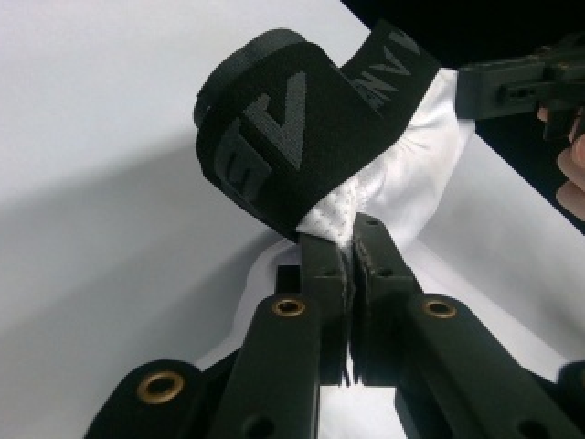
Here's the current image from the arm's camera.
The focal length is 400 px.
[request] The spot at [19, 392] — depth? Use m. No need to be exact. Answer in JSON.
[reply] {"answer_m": 0.15}
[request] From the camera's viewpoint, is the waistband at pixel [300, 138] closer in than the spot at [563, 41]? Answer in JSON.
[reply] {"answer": true}
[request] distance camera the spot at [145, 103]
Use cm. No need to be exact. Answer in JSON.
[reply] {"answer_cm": 25}
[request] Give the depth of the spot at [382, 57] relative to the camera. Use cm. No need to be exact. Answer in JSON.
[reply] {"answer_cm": 17}
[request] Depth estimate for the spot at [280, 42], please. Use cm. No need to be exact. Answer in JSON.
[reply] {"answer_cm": 10}
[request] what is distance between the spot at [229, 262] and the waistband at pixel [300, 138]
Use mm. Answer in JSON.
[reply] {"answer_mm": 126}
